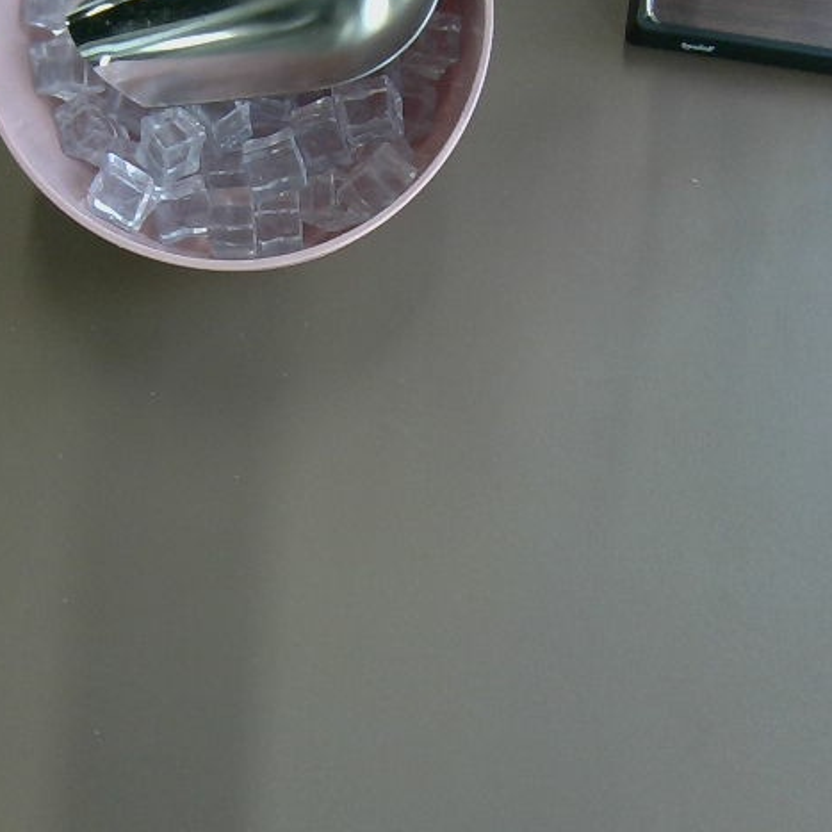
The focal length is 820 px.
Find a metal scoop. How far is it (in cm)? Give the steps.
Location: (259, 24)
Edge pixels: (73, 41), (412, 41)
Apparent size = 412 - 73 = 339 px
True size ≈ 13.2 cm
Distance = focal length · true size / apparent size = 820 · 13.2 / 339 = 31.9 cm
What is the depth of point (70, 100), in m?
0.345
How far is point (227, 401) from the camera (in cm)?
39.8
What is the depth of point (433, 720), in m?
0.390
